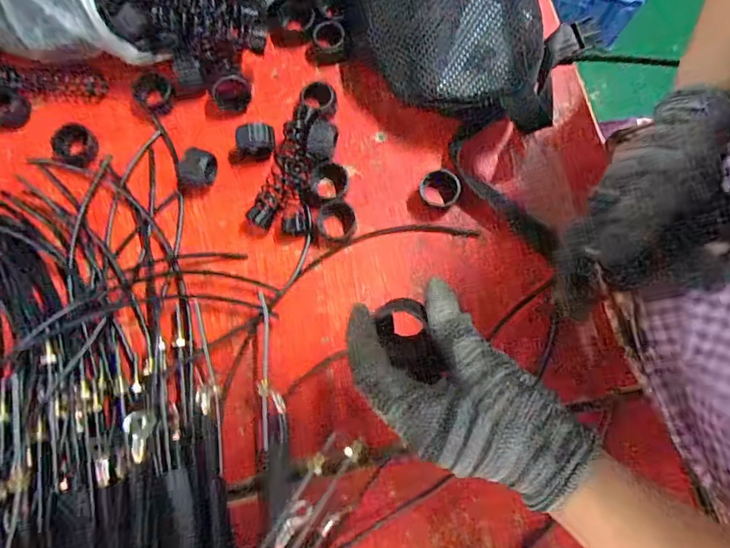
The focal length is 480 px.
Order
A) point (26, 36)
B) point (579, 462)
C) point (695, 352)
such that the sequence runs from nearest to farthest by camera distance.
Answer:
point (579, 462), point (695, 352), point (26, 36)

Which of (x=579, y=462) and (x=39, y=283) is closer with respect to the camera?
(x=579, y=462)

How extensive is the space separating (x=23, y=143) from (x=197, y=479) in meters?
0.319

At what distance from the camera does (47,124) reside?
1.351ft

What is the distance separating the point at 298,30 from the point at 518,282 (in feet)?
0.936

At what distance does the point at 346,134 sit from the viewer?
40.5cm

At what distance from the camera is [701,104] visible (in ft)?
0.840

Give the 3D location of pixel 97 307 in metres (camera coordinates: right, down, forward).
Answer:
(-0.197, 0.025, 0.352)

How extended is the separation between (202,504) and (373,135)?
313 millimetres

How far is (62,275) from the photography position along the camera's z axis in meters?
0.380

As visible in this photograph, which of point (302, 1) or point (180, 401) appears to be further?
point (302, 1)

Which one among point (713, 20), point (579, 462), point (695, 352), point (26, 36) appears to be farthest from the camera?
point (26, 36)

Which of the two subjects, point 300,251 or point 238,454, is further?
point 300,251

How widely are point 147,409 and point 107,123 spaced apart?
0.803 feet

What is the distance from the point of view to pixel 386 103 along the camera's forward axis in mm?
413

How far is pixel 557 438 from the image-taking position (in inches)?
8.79

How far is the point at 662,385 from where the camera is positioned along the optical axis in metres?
0.317

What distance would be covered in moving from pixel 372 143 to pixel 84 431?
1.007 ft

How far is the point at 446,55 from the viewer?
418mm

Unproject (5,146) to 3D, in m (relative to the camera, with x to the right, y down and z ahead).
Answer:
(-0.308, -0.109, 0.409)

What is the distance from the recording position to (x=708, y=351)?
0.264m

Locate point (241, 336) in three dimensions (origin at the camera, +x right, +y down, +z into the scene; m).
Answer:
(-0.096, 0.049, 0.371)

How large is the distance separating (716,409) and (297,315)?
0.899ft
